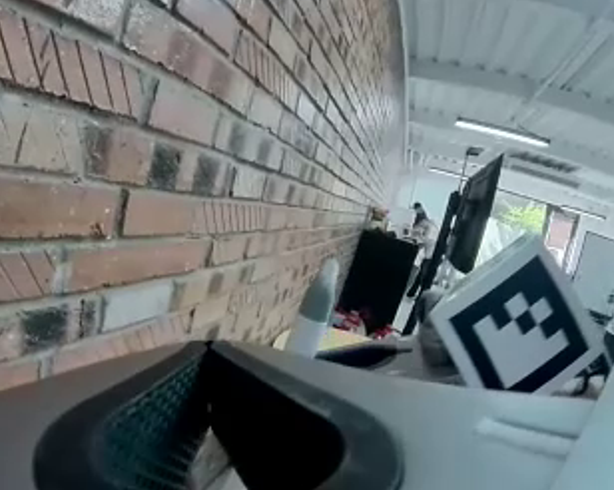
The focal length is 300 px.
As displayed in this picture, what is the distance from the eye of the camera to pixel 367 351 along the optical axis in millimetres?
237

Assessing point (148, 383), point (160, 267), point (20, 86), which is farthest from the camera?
point (160, 267)

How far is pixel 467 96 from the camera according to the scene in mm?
3433

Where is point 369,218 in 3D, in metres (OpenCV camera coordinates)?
(0.513, -0.212, 2.548)

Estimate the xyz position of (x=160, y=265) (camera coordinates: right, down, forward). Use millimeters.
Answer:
(-180, 30, 348)

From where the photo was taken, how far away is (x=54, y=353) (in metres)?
0.232

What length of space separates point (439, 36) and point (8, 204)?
3.801 meters

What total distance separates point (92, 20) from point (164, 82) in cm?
9.9

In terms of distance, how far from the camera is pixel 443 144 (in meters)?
4.012

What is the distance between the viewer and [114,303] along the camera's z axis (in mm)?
292

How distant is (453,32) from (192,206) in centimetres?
354.6

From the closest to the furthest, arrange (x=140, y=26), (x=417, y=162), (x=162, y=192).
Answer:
(x=140, y=26) < (x=162, y=192) < (x=417, y=162)

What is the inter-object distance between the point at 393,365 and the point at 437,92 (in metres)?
4.129

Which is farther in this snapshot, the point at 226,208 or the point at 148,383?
the point at 226,208

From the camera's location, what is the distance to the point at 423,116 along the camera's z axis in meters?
3.824

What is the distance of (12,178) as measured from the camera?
0.475ft

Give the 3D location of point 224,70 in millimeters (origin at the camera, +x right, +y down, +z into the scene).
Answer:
(-94, -223, 335)

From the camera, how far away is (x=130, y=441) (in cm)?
6.2

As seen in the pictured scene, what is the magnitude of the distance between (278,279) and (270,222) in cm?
23.1

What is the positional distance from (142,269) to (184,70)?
23.9cm

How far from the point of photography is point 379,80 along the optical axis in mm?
1423

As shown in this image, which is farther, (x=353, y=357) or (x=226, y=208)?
(x=226, y=208)
